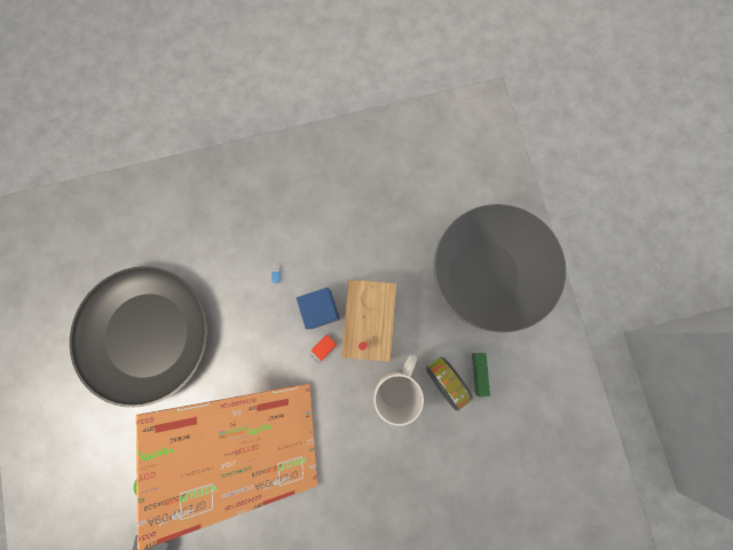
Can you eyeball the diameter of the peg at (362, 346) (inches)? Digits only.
0.5

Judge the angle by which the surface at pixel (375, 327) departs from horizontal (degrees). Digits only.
0

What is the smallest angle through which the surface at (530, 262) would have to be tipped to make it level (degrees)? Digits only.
52

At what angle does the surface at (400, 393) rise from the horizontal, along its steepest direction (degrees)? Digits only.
0

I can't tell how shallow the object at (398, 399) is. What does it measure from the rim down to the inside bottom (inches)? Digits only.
3.7

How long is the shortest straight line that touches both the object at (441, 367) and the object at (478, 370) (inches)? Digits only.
0.7

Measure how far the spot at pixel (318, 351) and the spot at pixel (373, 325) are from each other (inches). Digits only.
4.4

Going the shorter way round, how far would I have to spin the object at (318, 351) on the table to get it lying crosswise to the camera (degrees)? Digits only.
47

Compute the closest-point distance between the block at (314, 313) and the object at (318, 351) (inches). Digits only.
0.7

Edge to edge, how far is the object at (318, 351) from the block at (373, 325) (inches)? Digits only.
0.5

